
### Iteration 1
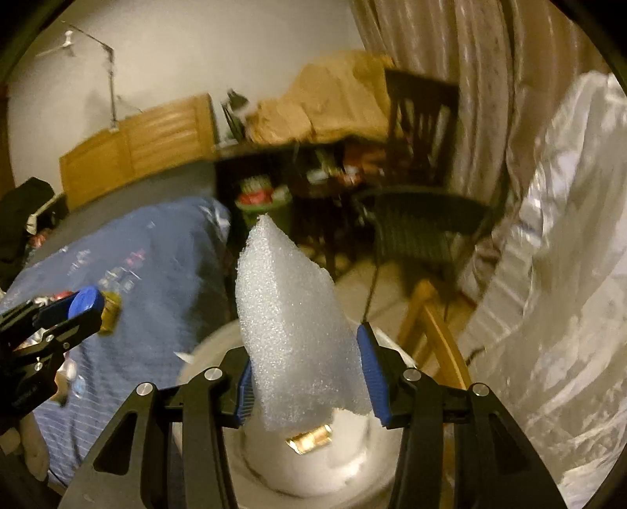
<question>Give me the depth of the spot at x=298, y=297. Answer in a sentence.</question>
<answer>The spot at x=298, y=297 has a depth from the camera of 4.1 inches.</answer>
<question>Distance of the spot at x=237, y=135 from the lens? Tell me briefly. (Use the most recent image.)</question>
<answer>The spot at x=237, y=135 sits 59.2 inches from the camera.</answer>

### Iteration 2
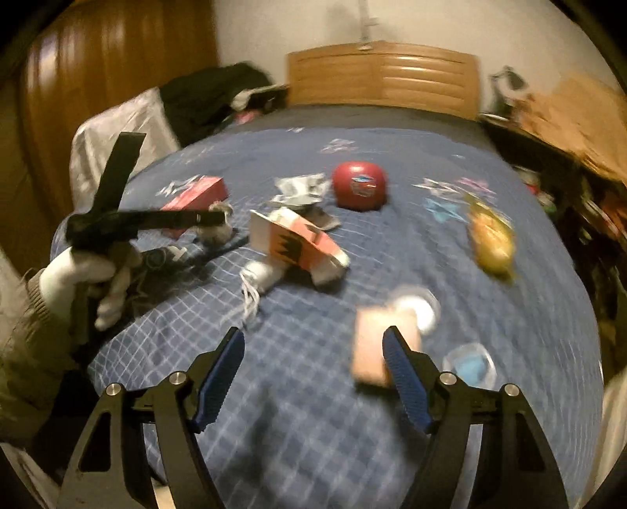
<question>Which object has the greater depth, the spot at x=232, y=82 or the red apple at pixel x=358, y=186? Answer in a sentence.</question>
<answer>Out of the spot at x=232, y=82 and the red apple at pixel x=358, y=186, the one further from the camera is the spot at x=232, y=82.</answer>

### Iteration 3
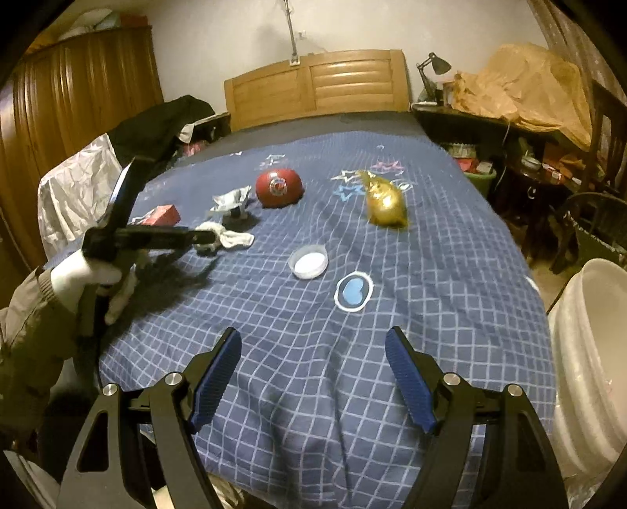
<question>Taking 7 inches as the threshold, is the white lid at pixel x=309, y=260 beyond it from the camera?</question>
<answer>yes</answer>
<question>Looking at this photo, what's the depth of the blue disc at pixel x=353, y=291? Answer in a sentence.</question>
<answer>The blue disc at pixel x=353, y=291 lies at roughly 7.7 inches from the camera.</answer>

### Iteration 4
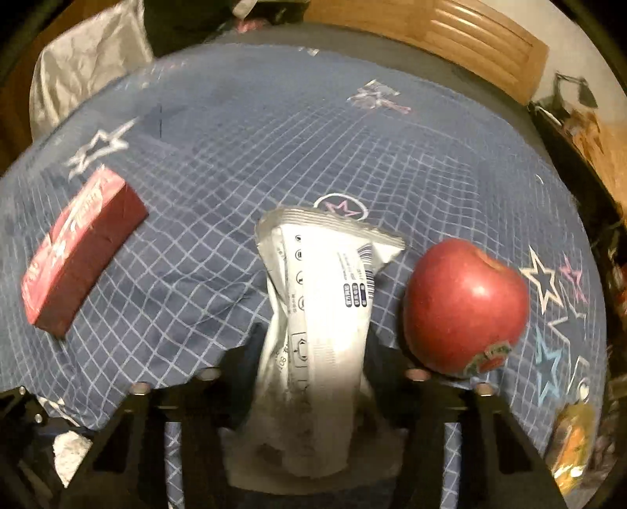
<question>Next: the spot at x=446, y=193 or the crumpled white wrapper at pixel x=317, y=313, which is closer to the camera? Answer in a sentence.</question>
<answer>Of the spot at x=446, y=193 and the crumpled white wrapper at pixel x=317, y=313, nearest the camera position is the crumpled white wrapper at pixel x=317, y=313.</answer>
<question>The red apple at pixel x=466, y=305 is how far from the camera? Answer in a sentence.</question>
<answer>Measured from the camera, the red apple at pixel x=466, y=305 is 3.8 inches away.</answer>
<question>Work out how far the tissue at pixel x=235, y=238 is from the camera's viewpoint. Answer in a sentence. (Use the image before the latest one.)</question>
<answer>The camera is separated from the tissue at pixel x=235, y=238 by 12.3 inches.</answer>
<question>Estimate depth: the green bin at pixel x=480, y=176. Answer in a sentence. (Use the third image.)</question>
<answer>The green bin at pixel x=480, y=176 is at a depth of 34.8 inches.</answer>
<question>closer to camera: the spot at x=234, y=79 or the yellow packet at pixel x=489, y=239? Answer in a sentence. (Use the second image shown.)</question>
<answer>For the spot at x=234, y=79 versus the yellow packet at pixel x=489, y=239, closer to the camera is the yellow packet at pixel x=489, y=239.</answer>
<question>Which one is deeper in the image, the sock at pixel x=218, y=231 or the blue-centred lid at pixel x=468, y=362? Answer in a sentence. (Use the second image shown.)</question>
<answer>Out of the blue-centred lid at pixel x=468, y=362 and the sock at pixel x=218, y=231, the one further from the camera is the sock.</answer>
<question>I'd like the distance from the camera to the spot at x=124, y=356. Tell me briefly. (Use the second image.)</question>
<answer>The depth of the spot at x=124, y=356 is 6.5 inches.</answer>
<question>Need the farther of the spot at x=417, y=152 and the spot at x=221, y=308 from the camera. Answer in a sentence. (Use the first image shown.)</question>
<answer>Between the spot at x=417, y=152 and the spot at x=221, y=308, the greater distance from the camera belongs to the spot at x=417, y=152.</answer>
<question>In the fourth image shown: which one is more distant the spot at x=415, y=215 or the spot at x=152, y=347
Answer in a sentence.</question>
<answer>Measured from the camera, the farther of the spot at x=415, y=215 and the spot at x=152, y=347 is the spot at x=415, y=215.</answer>
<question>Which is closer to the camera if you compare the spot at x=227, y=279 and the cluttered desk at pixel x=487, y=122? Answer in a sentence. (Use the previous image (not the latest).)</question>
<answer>Between the spot at x=227, y=279 and the cluttered desk at pixel x=487, y=122, the one more in the foreground is the spot at x=227, y=279.</answer>
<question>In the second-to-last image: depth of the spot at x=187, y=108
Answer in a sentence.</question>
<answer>The estimated depth of the spot at x=187, y=108 from the camera is 59.7 inches.</answer>
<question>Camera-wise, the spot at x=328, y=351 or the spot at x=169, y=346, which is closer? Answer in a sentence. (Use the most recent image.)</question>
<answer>For the spot at x=328, y=351 versus the spot at x=169, y=346, closer to the camera is the spot at x=328, y=351.</answer>
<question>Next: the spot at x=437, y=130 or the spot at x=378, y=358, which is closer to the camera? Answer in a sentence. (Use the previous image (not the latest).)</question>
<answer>For the spot at x=437, y=130 versus the spot at x=378, y=358, closer to the camera is the spot at x=378, y=358.</answer>
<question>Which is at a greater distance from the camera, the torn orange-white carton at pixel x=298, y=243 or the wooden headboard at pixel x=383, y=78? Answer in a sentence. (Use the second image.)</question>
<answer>Out of the torn orange-white carton at pixel x=298, y=243 and the wooden headboard at pixel x=383, y=78, the one further from the camera is the wooden headboard.</answer>
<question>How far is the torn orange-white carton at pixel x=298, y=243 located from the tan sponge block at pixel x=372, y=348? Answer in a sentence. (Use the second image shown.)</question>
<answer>From the torn orange-white carton at pixel x=298, y=243 to the tan sponge block at pixel x=372, y=348 it is 3.9 inches.</answer>
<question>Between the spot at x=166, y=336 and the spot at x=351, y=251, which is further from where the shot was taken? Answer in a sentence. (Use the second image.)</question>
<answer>Ranking the spot at x=351, y=251 and the spot at x=166, y=336 by depth, the farther comes out as the spot at x=351, y=251.</answer>
